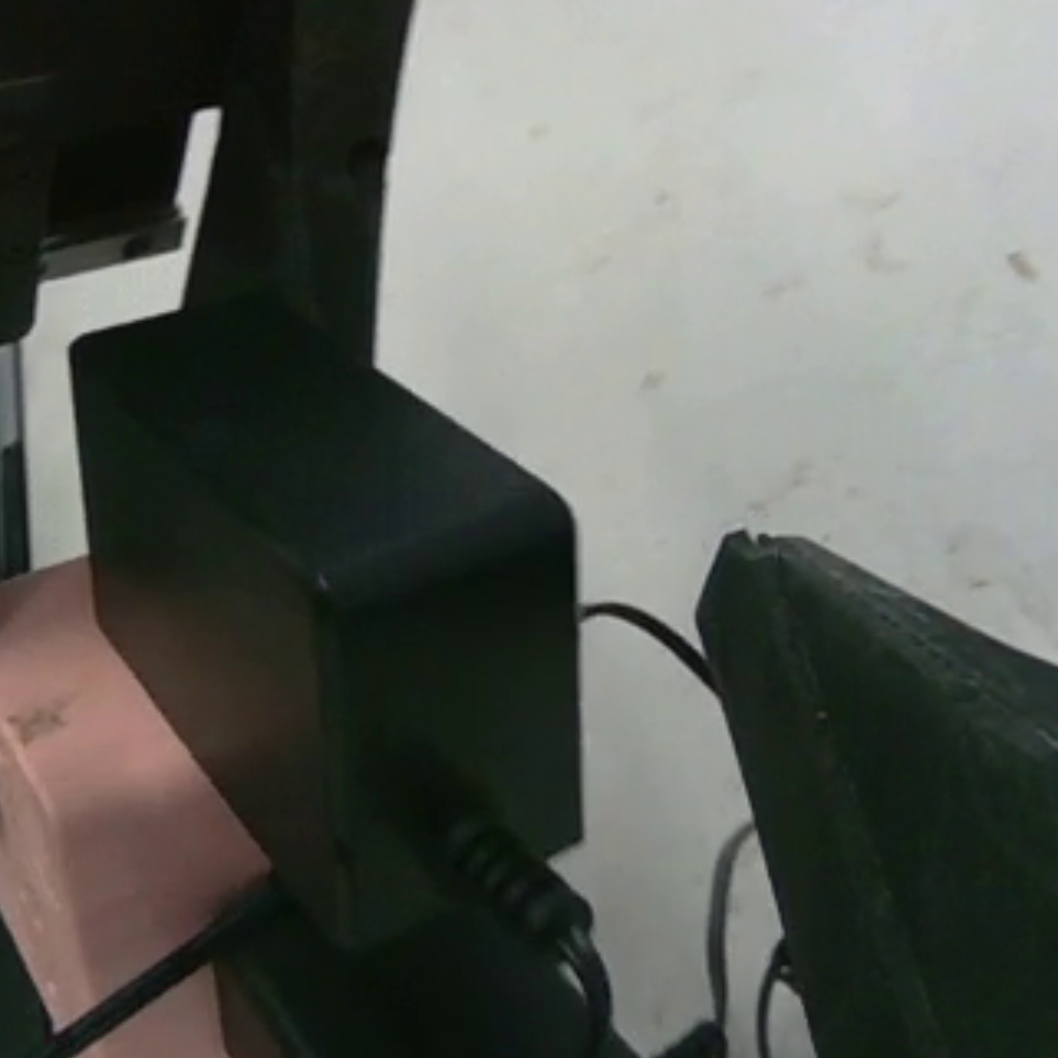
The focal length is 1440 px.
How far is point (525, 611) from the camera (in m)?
0.142
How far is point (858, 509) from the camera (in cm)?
38.7
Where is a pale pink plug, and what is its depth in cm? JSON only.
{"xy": [120, 855], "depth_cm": 17.4}
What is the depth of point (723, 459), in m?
0.417
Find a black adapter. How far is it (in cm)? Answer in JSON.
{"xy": [324, 542], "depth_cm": 13.8}
